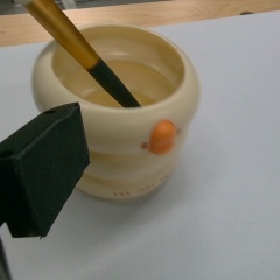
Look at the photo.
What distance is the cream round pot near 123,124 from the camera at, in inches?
approx. 5.2in
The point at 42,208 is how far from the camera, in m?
approx. 0.074m
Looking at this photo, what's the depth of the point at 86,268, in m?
approx. 0.179m
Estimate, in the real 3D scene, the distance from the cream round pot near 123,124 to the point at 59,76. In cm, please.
approx. 6.6cm
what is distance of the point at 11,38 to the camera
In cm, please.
approx. 34.9cm
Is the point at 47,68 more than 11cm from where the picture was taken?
yes
